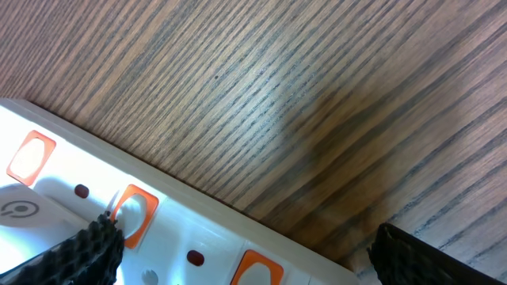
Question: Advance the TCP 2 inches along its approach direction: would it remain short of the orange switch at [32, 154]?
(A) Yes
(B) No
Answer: B

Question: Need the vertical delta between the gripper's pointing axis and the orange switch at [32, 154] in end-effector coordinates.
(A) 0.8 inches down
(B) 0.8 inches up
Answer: B

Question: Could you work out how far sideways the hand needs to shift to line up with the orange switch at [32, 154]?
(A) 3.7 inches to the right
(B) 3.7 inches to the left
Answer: B

